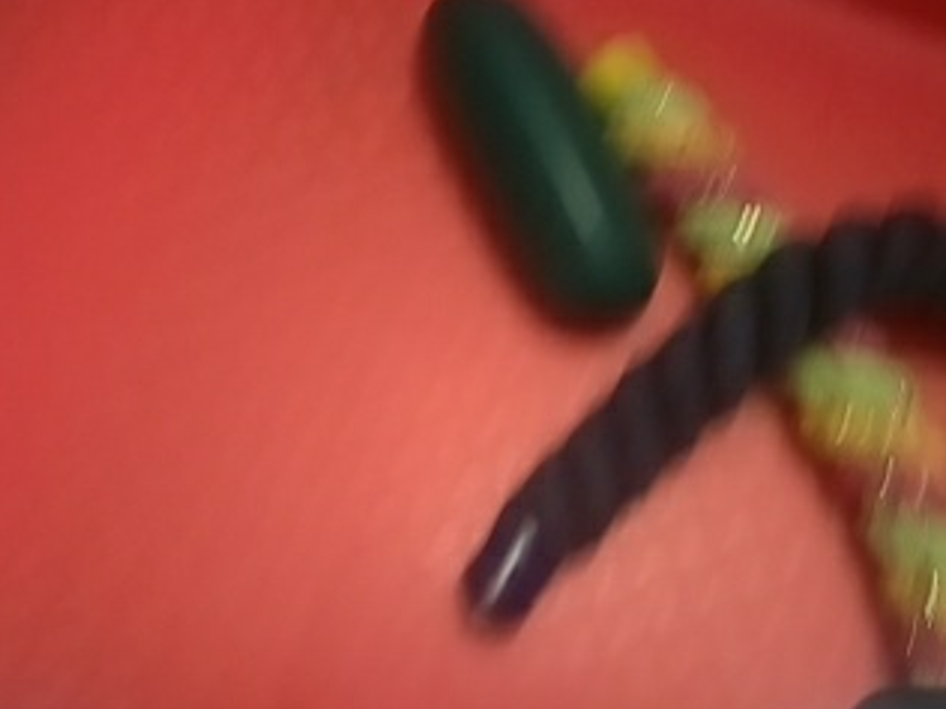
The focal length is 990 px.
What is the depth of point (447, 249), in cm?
19.1
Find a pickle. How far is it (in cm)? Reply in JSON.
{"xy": [540, 145], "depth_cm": 17.8}
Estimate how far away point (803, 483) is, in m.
0.178
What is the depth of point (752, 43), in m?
0.200
